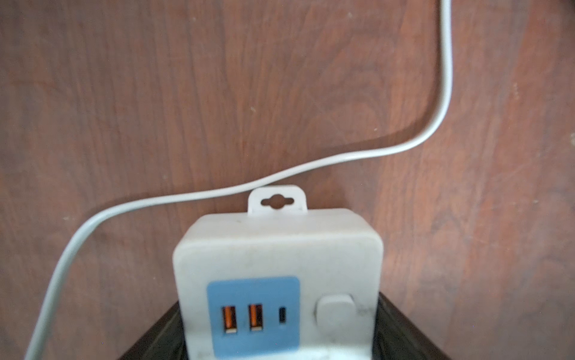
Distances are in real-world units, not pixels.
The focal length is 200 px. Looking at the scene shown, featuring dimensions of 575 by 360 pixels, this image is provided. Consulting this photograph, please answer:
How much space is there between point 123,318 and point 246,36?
144 mm

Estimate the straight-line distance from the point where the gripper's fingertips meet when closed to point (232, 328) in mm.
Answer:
33

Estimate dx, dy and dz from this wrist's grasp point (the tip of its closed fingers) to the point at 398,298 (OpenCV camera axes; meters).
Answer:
(0.065, 0.012, 0.019)

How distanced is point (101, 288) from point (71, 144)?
0.222 feet

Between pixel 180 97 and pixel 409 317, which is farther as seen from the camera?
pixel 409 317

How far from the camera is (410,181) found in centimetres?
9.9

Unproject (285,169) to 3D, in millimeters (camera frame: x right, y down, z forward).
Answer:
(0, -5, 93)

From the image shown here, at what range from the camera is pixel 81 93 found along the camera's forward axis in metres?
0.081

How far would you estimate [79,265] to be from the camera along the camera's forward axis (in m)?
0.098

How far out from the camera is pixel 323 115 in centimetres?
8.9

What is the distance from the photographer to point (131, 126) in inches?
3.36

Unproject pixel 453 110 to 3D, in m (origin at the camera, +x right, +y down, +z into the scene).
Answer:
(0.077, -0.031, 0.092)

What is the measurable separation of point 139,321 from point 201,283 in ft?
0.255

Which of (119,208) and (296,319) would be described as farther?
(119,208)

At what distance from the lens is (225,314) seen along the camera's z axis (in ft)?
0.220

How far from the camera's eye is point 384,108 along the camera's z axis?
0.090 meters

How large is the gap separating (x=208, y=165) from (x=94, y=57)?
0.188 feet

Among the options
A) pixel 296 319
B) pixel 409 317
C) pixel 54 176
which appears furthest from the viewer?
pixel 409 317

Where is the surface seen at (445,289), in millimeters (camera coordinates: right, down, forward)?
(93, 58, 116)

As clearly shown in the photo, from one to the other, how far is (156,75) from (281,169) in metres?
0.062

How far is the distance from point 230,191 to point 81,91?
70mm

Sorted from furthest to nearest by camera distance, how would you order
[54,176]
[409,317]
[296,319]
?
[409,317]
[54,176]
[296,319]

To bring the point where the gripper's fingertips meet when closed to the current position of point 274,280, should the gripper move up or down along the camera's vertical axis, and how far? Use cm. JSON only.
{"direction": "up", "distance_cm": 2.1}

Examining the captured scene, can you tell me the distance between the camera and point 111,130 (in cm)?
8.5

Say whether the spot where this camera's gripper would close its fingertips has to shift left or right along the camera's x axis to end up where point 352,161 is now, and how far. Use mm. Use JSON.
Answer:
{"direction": "right", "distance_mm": 32}

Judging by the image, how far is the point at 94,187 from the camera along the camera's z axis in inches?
3.55

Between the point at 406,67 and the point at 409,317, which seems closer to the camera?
the point at 406,67
